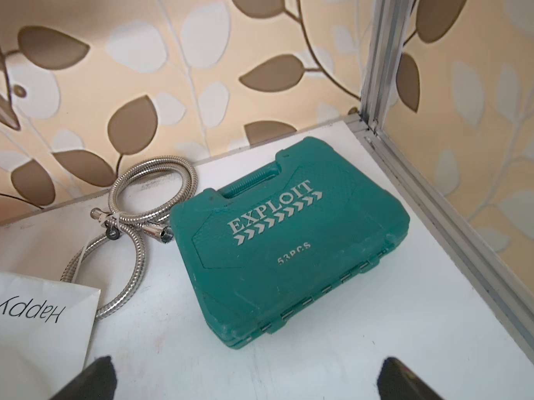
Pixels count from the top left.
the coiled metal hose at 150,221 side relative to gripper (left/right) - left
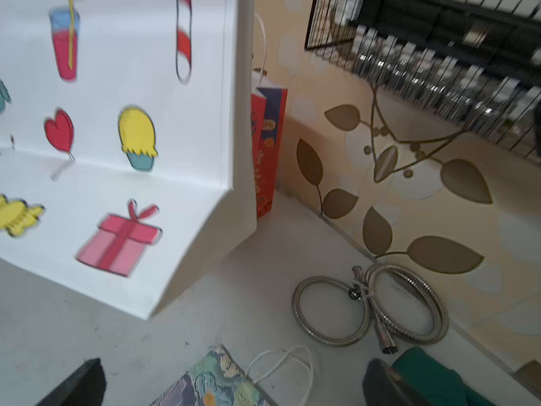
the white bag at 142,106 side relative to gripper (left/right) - left
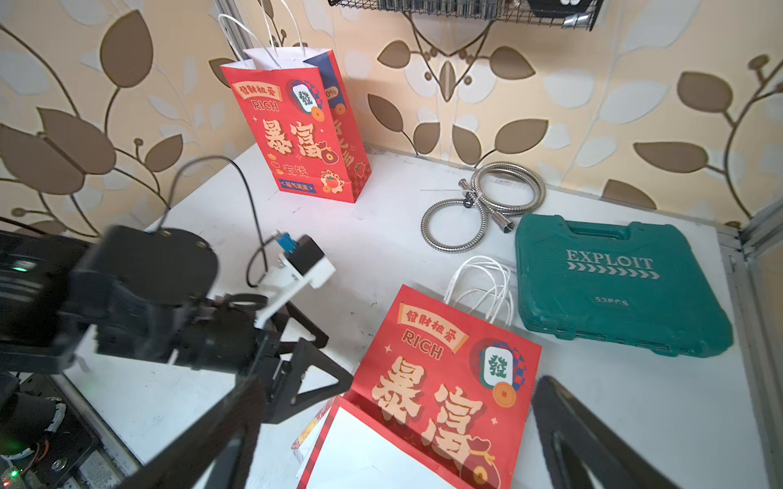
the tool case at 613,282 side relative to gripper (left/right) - right
